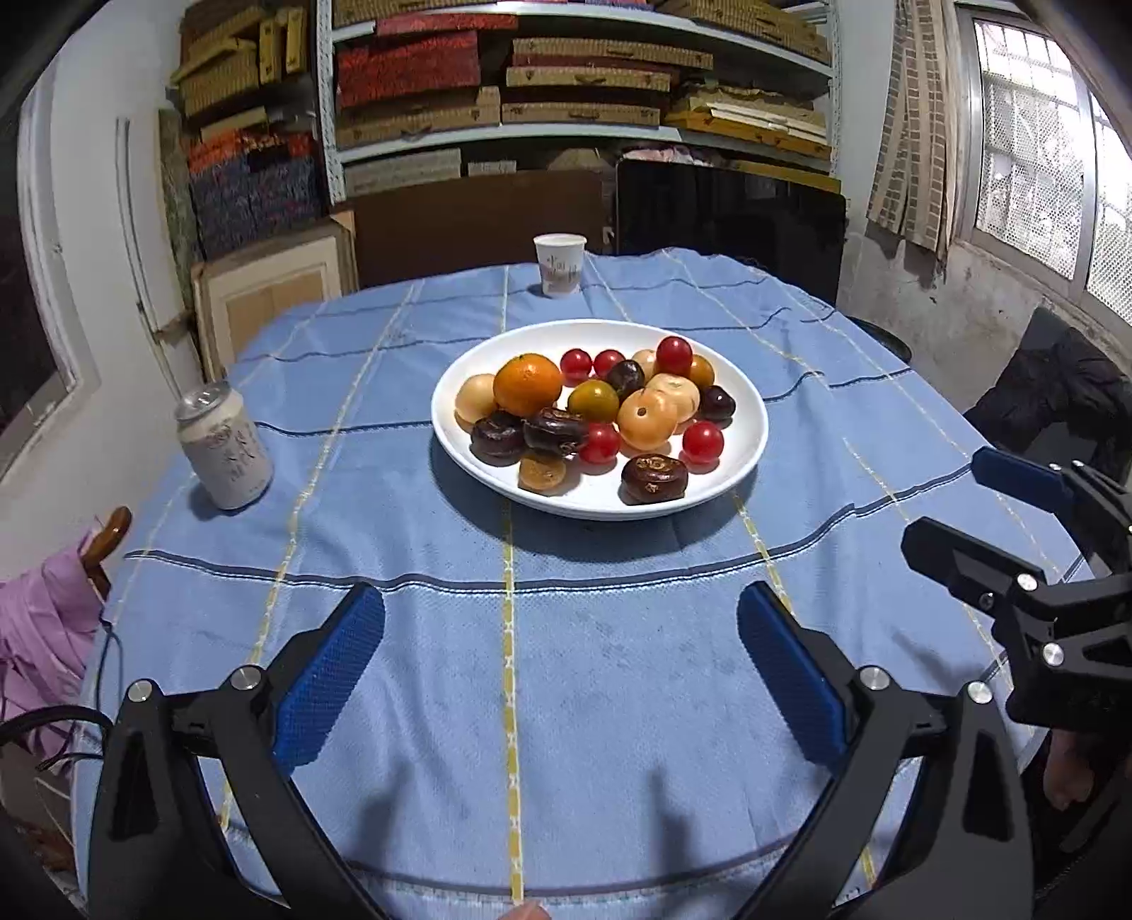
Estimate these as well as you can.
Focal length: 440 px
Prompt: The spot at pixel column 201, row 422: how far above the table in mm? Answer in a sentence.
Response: Its height is 79mm.

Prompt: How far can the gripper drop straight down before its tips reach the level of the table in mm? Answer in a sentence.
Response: The tips are 92mm up.

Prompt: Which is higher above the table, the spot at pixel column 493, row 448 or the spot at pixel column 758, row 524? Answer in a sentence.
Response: The spot at pixel column 493, row 448 is higher.

